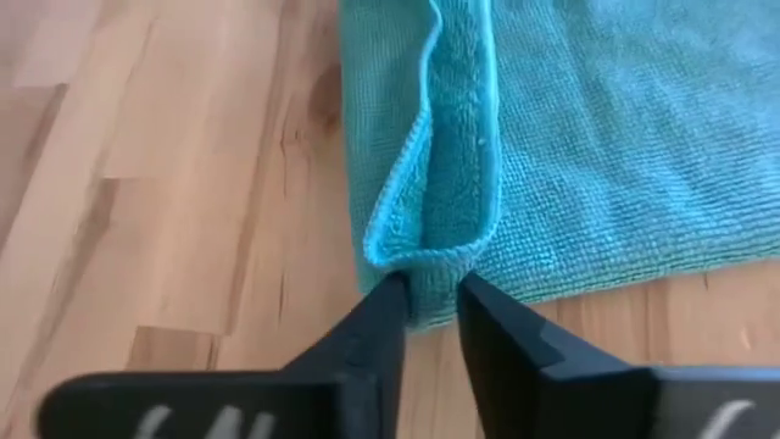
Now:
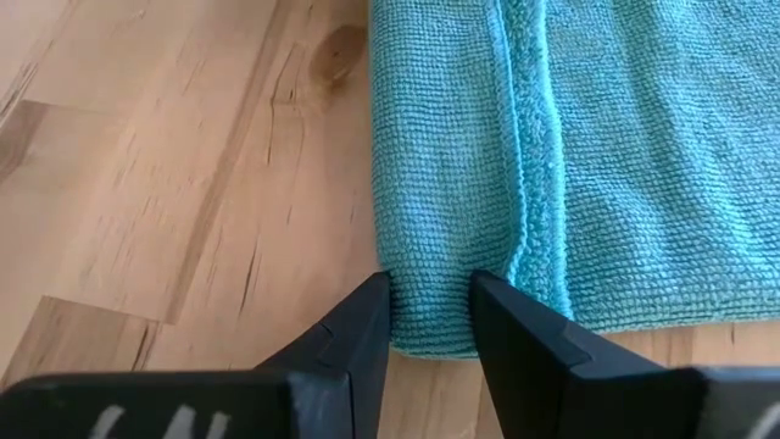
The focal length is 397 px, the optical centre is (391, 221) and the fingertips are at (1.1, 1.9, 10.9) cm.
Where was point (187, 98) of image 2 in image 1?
[218, 153]
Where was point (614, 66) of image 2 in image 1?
[557, 57]
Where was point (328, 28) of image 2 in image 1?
[318, 71]
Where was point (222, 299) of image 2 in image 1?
[264, 312]
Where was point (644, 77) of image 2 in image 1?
[585, 63]
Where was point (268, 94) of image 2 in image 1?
[278, 138]
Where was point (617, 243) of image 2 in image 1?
[566, 217]
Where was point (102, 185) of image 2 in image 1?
[166, 235]
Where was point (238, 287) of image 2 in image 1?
[274, 300]
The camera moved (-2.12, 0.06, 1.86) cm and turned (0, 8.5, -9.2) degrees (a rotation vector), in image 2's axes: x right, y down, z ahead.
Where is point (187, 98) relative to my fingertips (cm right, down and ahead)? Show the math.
Same point in image 1: (218, 153)
Lens distortion: small
Without the rotation = (218, 153) rotated by (0, -8.5, 9.2) degrees = (157, 114)
Shift in x = 157 - 187 = -30 px
Pixels from centre = 157 - 391 = -234 px
Depth = (focal length · move right - pixels from centre · move ahead) / shift = (397 · (-2.12) - (-234) · 1.86) / (-30) = (-841.64 - (-435.24)) / (-30) = -406.4 / (-30) = 13.5 cm
Right of the camera = (x - centre x) · depth / focal length = (187 - 391) · 13.5 / 397 = -6.9 cm
Down from the camera = (y - centre y) · depth / focal length = (98 - 221) · 13.5 / 397 = -4.2 cm
From the fingertips = (right, down, depth) - fingertips = (-6.9, -4.2, 13.5) - (1.1, 1.9, 10.9) = (-8.0, -6.1, 2.6) cm
Between the fingers? no
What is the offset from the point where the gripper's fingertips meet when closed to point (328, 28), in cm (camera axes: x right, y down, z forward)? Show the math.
Same point in image 1: (318, 71)
Lens distortion: small
Without the rotation = (318, 71) rotated by (0, -8.5, 9.2) degrees = (282, 51)
Shift in x = 282 - 328 = -46 px
Pixels from centre = 282 - 391 = -109 px
Depth = (focal length · move right - pixels from centre · move ahead) / shift = (397 · (-2.12) - (-109) · 1.86) / (-46) = (-841.64 - (-202.74)) / (-46) = -638.9 / (-46) = 13.9 cm
Right of the camera = (x - centre x) · depth / focal length = (328 - 391) · 13.9 / 397 = -2.2 cm
Down from the camera = (y - centre y) · depth / focal length = (28 - 221) · 13.9 / 397 = -6.8 cm
From the fingertips = (right, down, depth) - fingertips = (-2.2, -6.8, 13.9) - (1.1, 1.9, 10.9) = (-3.3, -8.7, 3.0) cm
Between the fingers? no
